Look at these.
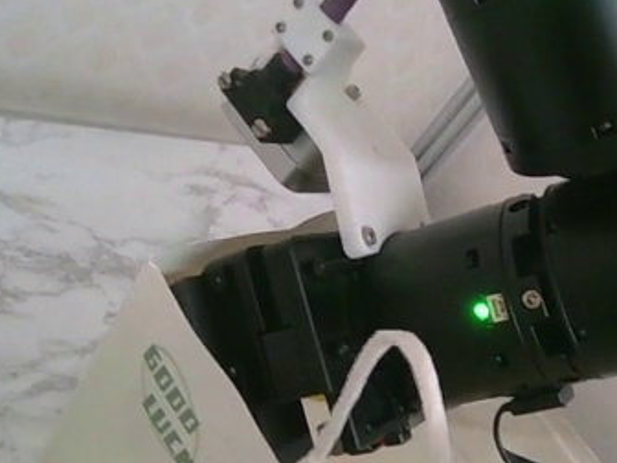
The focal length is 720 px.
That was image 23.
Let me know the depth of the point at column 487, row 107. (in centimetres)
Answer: 16.4
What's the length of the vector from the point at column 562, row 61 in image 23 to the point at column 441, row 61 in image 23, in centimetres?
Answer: 71.0
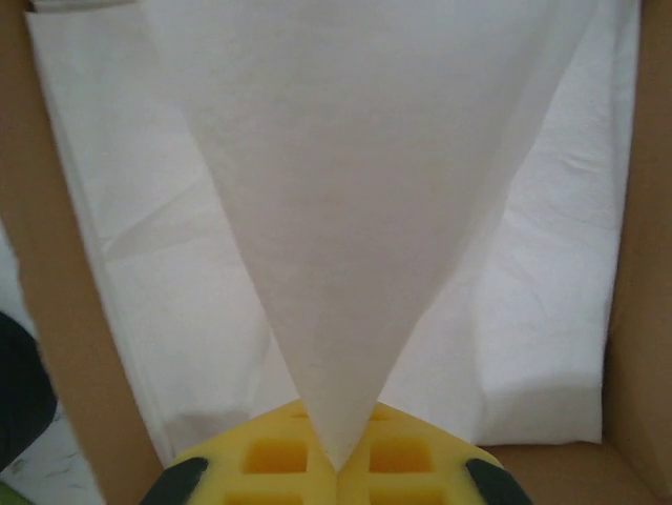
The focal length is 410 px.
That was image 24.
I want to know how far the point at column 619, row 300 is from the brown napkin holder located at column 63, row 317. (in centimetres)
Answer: 20.7
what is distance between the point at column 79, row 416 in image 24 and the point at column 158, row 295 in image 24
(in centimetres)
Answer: 5.0
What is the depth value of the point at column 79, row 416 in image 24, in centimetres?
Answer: 14.9
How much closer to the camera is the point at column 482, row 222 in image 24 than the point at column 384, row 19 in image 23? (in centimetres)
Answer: 58.8
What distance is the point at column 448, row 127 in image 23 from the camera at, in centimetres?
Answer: 91.5
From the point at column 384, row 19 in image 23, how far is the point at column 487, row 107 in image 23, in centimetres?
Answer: 60.4
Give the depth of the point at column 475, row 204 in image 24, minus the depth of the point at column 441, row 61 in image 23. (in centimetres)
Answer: -68.3
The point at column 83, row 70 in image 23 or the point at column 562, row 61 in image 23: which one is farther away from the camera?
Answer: point at column 83, row 70 in image 23
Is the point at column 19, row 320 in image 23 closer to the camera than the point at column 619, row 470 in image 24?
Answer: nope
